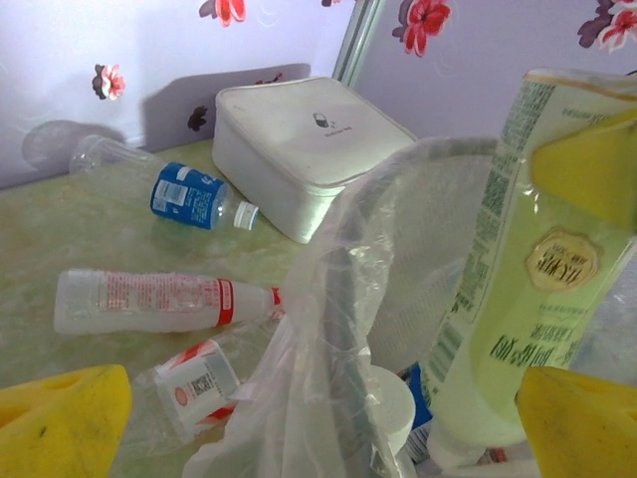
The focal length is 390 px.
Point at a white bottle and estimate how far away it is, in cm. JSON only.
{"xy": [96, 301], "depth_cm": 31.4}
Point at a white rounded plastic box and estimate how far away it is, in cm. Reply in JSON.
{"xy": [293, 141], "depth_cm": 49.2}
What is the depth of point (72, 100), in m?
0.44
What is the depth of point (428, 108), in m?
0.69
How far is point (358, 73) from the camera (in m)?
0.76
